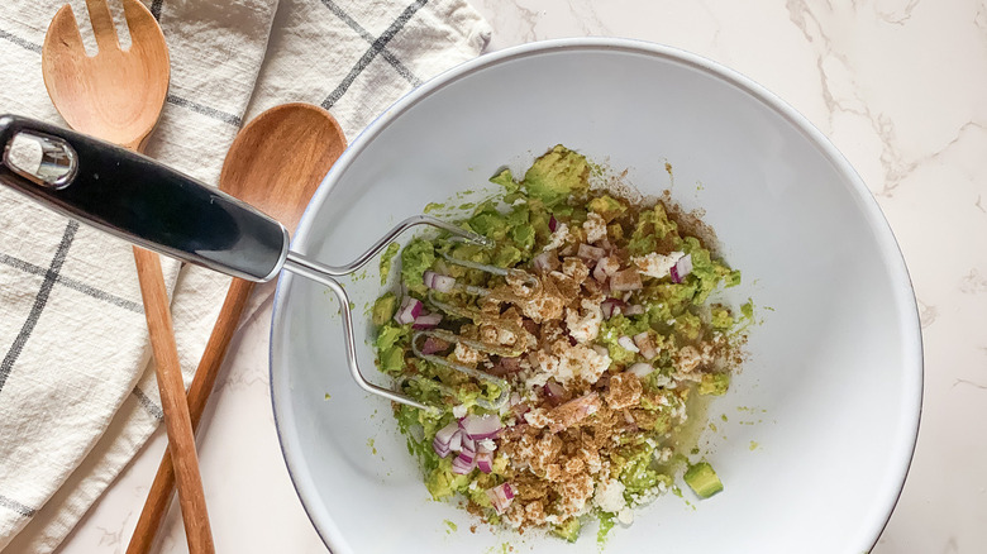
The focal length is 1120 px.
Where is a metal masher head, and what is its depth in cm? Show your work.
Position in the image: (481, 321)
Edge pixels: (453, 395), (499, 267)
Apparent size = sqrt((499 - 453)^2 + (395 - 267)^2) = 136 px
Actual size: about 6.9 cm
Distance from the camera = focal length * actual size / apparent size = 1120 * 6.9 / 136 = 56.8 cm
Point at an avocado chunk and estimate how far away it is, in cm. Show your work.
Position in the image: (557, 176)
Edge pixels: (525, 189), (589, 165)
Apparent size = sqrt((589 - 525)^2 + (189 - 165)^2) = 68 px
Actual size: about 3.4 cm
Distance from the camera = focal length * actual size / apparent size = 1120 * 3.4 / 68 = 56.0 cm
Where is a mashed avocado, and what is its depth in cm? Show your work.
Position in the image: (580, 335)
Edge pixels: (508, 521), (610, 191)
Apparent size = sqrt((610 - 508)^2 + (521 - 191)^2) = 345 px
Actual size: about 18.0 cm
Distance from the camera = focal length * actual size / apparent size = 1120 * 18.0 / 345 = 58.4 cm
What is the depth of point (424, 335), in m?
0.582
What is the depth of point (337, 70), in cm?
59.0
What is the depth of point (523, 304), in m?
0.568
